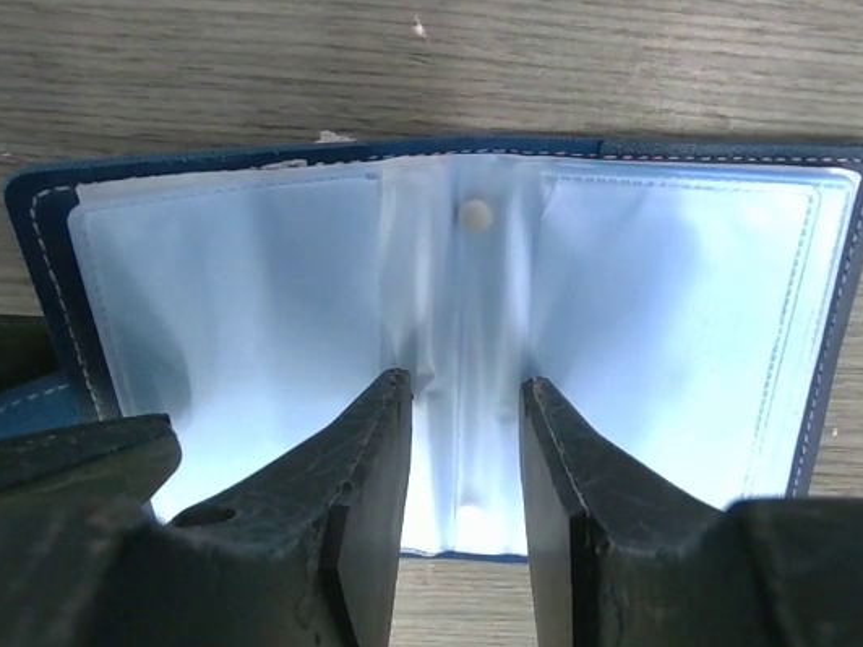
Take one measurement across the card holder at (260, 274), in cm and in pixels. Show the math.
Real size ≈ 15.7 cm
Opposite edges: (60, 347), (837, 347)
Apparent size = 837 - 60 = 777 px
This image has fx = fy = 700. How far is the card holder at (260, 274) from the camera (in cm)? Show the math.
Distance from the camera = focal length · real size / apparent size = 700 · 15.7 / 777 = 14.1 cm
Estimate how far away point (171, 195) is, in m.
0.126
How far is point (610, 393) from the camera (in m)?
0.151
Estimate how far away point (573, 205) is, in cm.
13.4
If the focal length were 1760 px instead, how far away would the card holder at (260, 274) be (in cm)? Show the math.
Distance from the camera = focal length · real size / apparent size = 1760 · 15.7 / 777 = 35.6 cm
